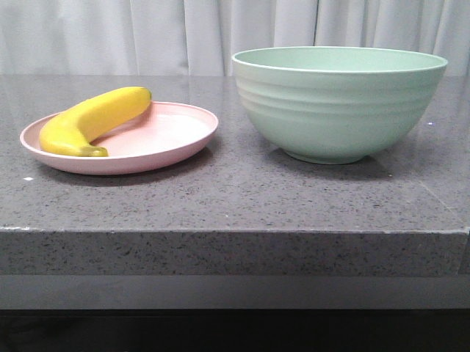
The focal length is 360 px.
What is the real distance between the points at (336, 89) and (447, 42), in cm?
69.9
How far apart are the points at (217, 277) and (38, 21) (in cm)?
77.5
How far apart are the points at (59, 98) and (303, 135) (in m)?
0.747
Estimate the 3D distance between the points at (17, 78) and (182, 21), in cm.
41.2
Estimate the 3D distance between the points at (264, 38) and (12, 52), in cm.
57.2
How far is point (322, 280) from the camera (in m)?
0.293
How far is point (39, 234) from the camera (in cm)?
25.3
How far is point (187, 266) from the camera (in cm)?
26.2
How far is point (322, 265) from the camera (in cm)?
26.1
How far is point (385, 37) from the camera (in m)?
0.794
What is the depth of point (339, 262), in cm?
26.0
